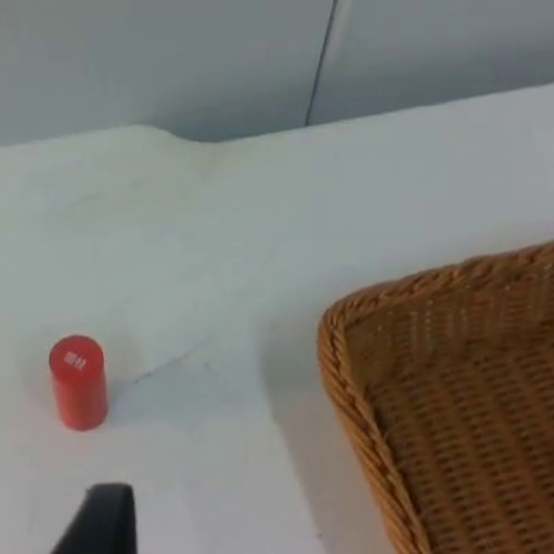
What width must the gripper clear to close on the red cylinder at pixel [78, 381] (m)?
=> 0.029 m
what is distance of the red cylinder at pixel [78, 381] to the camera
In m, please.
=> 0.453 m
